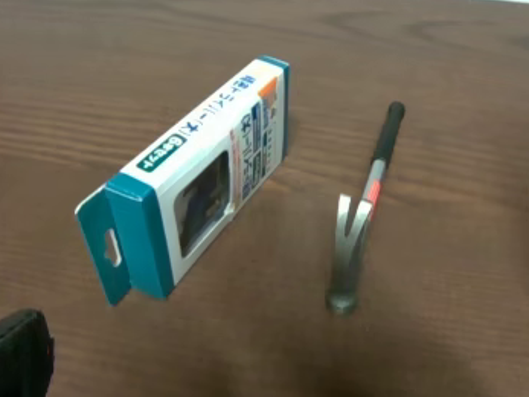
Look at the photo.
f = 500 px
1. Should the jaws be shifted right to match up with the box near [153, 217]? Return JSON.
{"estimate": false}
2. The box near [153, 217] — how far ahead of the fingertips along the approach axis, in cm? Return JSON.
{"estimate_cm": 12}
